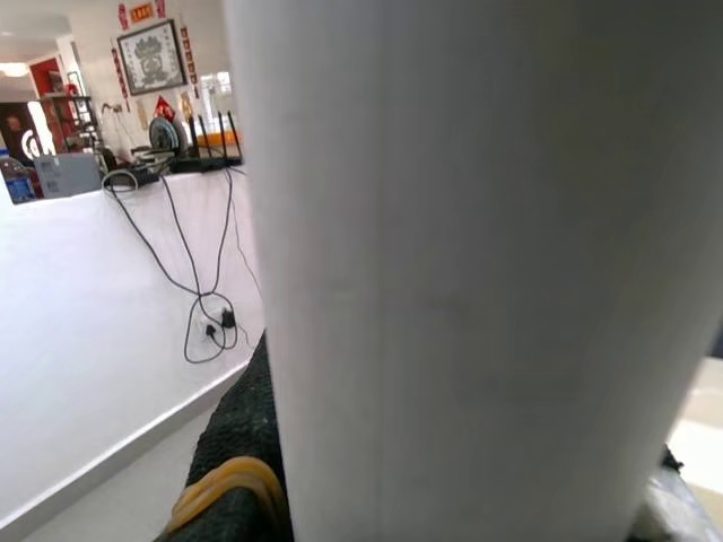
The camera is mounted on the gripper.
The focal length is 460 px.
<question>the camera and point x=360, y=519 less than 40 mm apart? Return a boolean.</question>
<answer>False</answer>
<question>Give me the depth of point x=417, y=483.</question>
<answer>60 mm</answer>
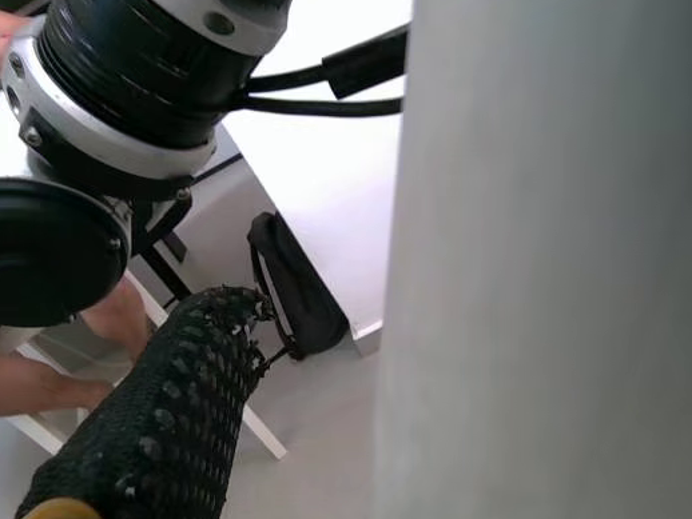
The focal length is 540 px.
<question>the camera and point x=95, y=186 less than 100 mm apart? Return a boolean.</question>
<answer>False</answer>
<question>Give me the depth of point x=450, y=258.</question>
<answer>86 mm</answer>
